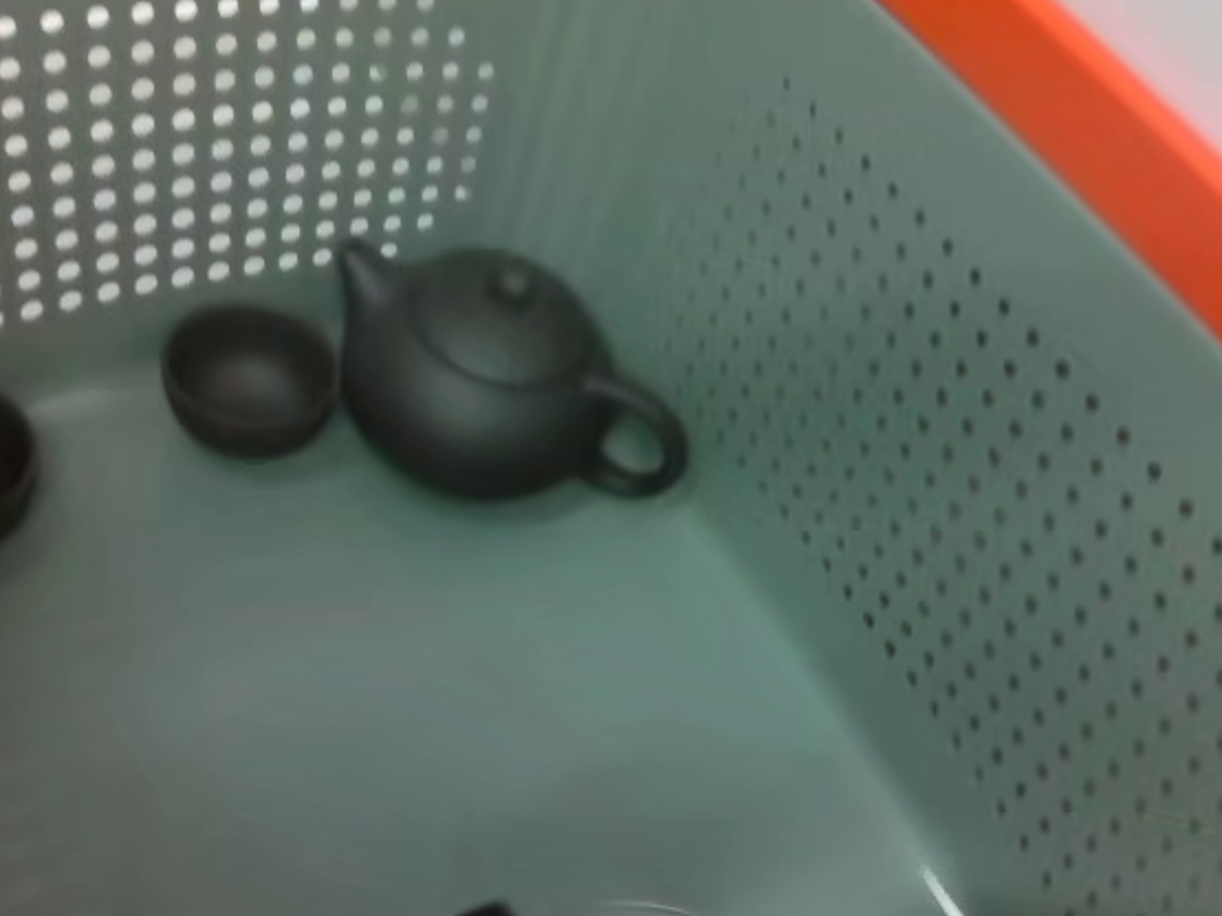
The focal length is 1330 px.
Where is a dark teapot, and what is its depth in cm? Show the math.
Location: (487, 390)
Opposite edges: (511, 254), (511, 496)
Size in the image = 496 − 254 = 242 px
True size ≈ 7.3 cm
Distance from the camera = focal length × true size ÷ size in the image = 1330 × 7.3 ÷ 242 = 40.1 cm
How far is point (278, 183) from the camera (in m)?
0.38
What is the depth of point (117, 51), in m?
0.32
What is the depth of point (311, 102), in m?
0.36
